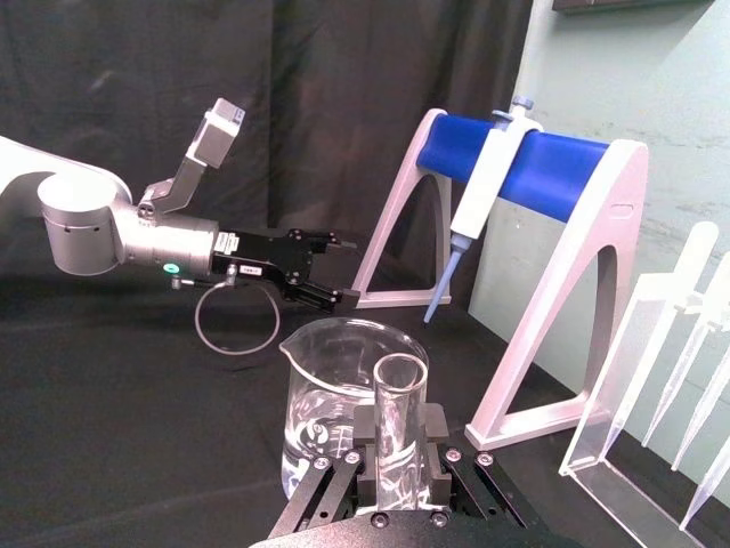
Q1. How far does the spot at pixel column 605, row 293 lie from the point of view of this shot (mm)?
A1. 402

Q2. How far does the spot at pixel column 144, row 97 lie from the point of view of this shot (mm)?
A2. 726

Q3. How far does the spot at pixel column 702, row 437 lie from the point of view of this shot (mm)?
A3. 667

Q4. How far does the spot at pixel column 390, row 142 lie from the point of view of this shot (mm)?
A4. 925

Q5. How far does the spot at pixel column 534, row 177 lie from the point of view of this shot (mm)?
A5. 407

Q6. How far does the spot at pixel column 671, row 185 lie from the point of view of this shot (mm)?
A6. 681

